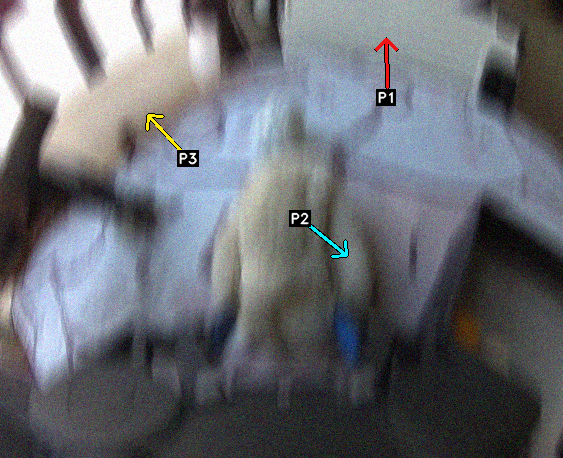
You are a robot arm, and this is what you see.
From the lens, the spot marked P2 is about 13.7 centimeters away.
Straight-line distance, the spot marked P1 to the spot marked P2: 45.7 centimeters.
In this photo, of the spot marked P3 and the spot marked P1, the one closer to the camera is the spot marked P1.
